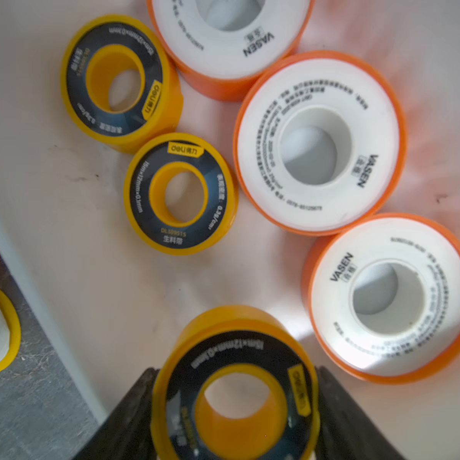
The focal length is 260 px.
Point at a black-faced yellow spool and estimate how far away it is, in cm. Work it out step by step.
Pixel: (235, 339)
Opposite edges: (155, 382), (316, 382)
Apparent size = 316 - 155 = 161 px
Physical size ~ 5.0 cm
Depth = focal length * physical size / apparent size = 260 * 5.0 / 161 = 8.1 cm
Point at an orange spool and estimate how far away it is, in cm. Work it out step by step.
Pixel: (419, 238)
Opposite edges: (363, 220), (426, 377)
Apparent size = sqrt((426 - 363)**2 + (377 - 220)**2) = 169 px
Physical size ~ 7.0 cm
Depth = focal length * physical size / apparent size = 260 * 7.0 / 169 = 10.8 cm
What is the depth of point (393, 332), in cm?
11.6
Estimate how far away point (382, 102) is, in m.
0.11
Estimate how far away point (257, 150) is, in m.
0.11
